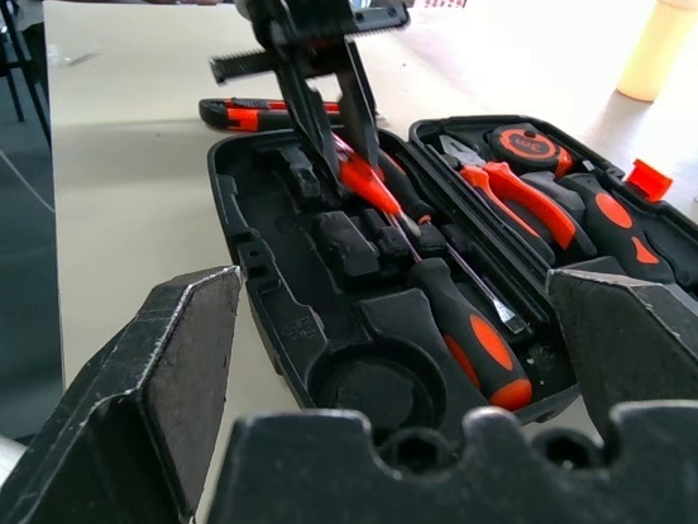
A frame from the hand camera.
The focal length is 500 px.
farther object (the point at (x=348, y=384) | the point at (x=189, y=374)): the point at (x=348, y=384)
the point at (x=77, y=204) or the point at (x=673, y=325) in front: the point at (x=673, y=325)
d(the point at (x=170, y=439), the point at (x=189, y=374)): 0.010m
which nearer the point at (x=659, y=290) or the point at (x=319, y=129): the point at (x=659, y=290)
